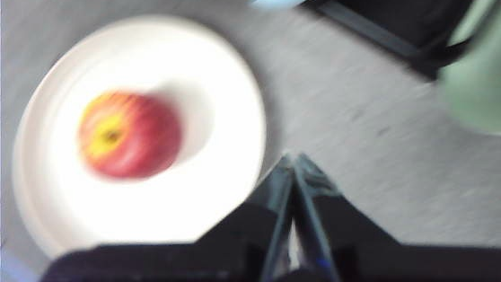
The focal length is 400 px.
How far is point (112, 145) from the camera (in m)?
0.282
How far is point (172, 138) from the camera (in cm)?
30.2
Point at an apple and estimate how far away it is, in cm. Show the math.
Location: (130, 132)
Edges: (124, 177), (135, 94)
Size in pixels = √((135 - 124)² + (177 - 94)²) = 84 px
Actual size ≈ 5.9 cm
Depth = focal length · actual size / size in pixels = 400 · 5.9 / 84 = 28.1 cm
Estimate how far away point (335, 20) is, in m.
0.347
